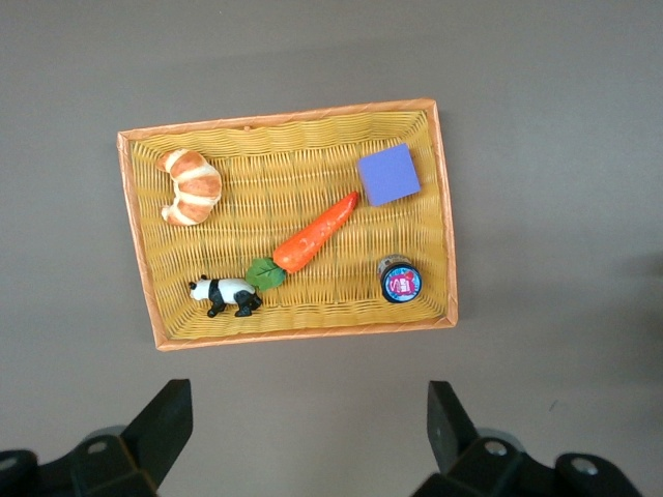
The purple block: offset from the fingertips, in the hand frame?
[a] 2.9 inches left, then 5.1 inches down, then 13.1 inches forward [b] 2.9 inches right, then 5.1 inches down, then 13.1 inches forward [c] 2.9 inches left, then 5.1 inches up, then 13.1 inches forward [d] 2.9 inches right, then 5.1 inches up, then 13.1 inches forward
d
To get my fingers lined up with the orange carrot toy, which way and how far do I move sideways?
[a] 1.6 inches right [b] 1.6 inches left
b
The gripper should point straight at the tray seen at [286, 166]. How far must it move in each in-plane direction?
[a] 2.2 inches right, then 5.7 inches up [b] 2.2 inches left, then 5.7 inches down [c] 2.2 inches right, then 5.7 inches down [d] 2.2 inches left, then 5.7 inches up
d
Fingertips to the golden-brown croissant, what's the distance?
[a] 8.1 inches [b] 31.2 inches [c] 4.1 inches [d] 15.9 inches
d
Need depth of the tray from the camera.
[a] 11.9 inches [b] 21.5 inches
b
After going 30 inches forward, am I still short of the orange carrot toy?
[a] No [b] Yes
a
